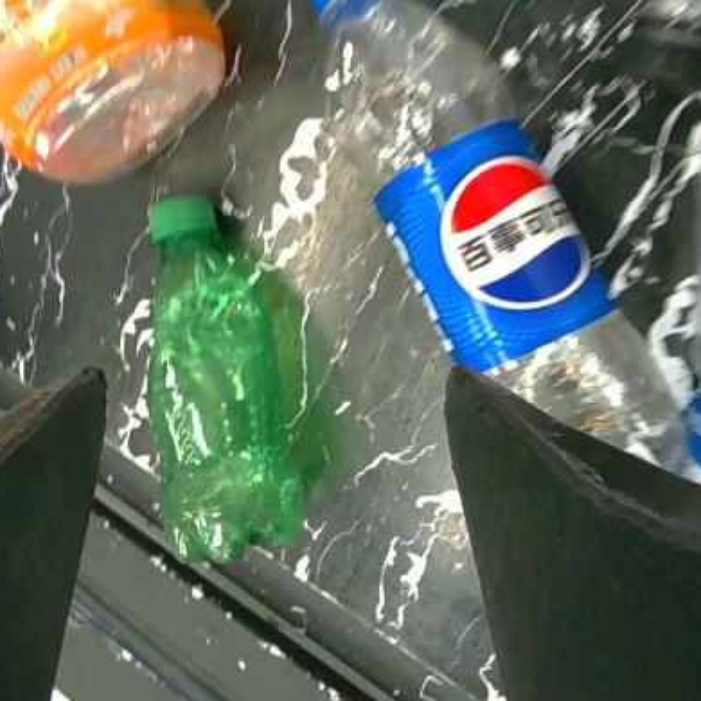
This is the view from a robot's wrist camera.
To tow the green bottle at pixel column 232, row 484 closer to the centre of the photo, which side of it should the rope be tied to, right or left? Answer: Right
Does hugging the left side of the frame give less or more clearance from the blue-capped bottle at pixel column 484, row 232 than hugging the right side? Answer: More
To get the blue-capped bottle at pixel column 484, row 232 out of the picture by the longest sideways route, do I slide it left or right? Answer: Left
